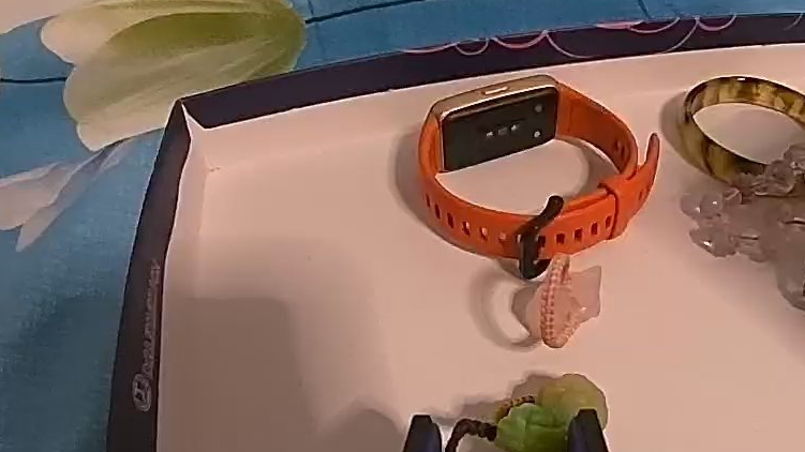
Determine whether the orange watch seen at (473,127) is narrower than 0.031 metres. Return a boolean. false
